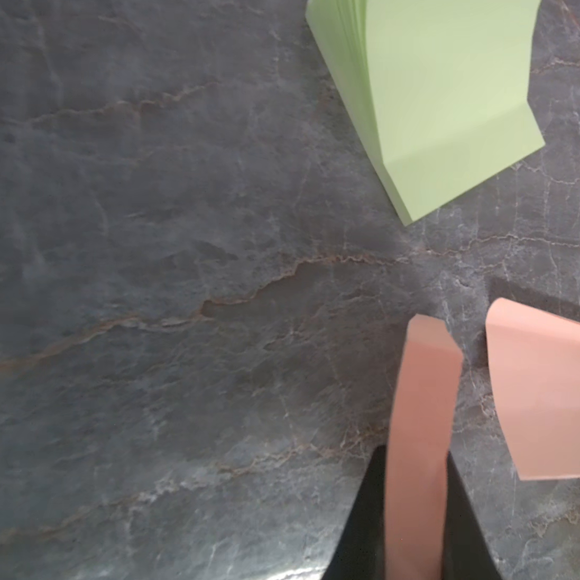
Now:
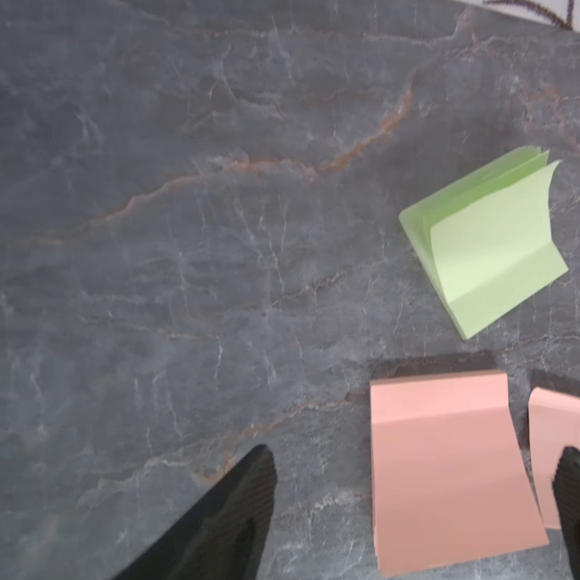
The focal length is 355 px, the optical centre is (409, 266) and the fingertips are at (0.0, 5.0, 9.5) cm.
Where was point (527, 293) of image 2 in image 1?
[495, 169]
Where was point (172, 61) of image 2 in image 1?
out of view
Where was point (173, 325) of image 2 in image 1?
out of view
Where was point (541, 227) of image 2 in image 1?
[519, 74]
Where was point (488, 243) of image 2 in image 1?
[454, 74]
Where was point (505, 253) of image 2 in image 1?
[469, 106]
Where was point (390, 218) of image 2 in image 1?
[292, 13]
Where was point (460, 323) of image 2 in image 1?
[402, 199]
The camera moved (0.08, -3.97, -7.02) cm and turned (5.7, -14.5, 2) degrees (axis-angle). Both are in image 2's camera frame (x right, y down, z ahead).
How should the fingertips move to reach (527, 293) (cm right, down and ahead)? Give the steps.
Match in image 1: (495, 169)
Lens distortion: small
With the camera's turn undone = (495, 169) rotated by (-5.7, 14.5, -2) degrees = (592, 194)
Parallax in y = 194 - 293 = -99 px
Pixels from centre = 194 - 266 = -72 px
Depth = (focal length · move down - pixels from centre · move ahead) / parallax = (355 · (-3.97) - (-72) · (-7.02)) / (-99) = (-1409.35 - 505.44) / (-99) = -1914.79 / (-99) = 19.3 cm
Right of the camera = (x - centre x) · depth / focal length = (527 - 409) · 19.3 / 355 = 6.4 cm
Down from the camera = (y - centre y) · depth / focal length = (293 - 266) · 19.3 / 355 = 1.5 cm
From the fingertips = (right, down, depth) - fingertips = (6.4, 1.5, 19.3) - (0.0, 5.0, 9.5) = (6.4, -3.5, 9.8) cm
Is that point where the fingertips would close? no
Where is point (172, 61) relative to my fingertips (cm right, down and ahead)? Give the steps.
Match in image 1: out of view, so can't triangulate
Estimated depth ≈ 18.5 cm
Right of the camera ≈ -12.5 cm
Down from the camera ≈ -10.0 cm
From the fingertips = (right, down, depth) - fingertips = (-12.5, -10.0, 18.5) - (0.0, 5.0, 9.5) = (-12.5, -15.0, 9.0) cm
Is that point where the fingertips would close? no
